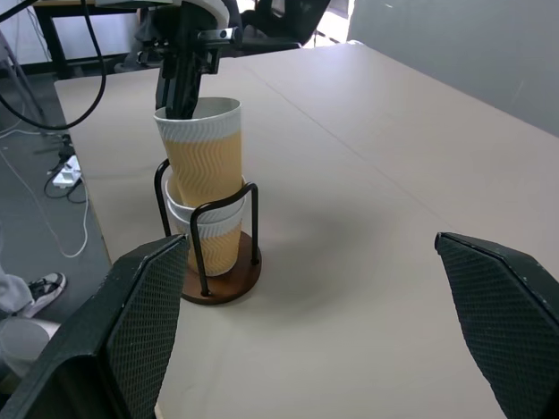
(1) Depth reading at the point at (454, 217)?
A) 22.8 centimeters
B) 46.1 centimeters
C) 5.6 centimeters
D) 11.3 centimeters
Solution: B
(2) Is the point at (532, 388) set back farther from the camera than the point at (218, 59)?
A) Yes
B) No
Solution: B
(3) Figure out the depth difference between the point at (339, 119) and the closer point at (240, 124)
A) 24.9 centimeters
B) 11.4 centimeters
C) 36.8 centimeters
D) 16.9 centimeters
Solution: C
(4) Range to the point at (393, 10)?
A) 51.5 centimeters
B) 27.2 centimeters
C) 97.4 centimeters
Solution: C
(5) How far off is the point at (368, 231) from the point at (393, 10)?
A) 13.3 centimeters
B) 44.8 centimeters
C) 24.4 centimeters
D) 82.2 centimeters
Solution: D
